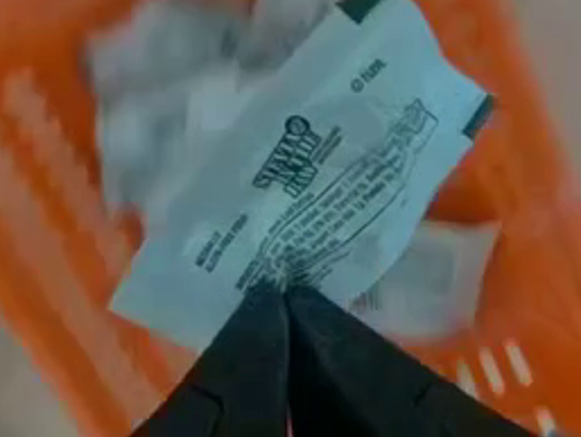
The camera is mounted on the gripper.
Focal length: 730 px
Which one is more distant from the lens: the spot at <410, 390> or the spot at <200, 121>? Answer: the spot at <200, 121>
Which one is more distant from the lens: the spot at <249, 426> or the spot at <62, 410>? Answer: the spot at <62, 410>
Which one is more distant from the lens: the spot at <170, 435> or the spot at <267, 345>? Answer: the spot at <267, 345>
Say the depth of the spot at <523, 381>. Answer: 7.9 inches
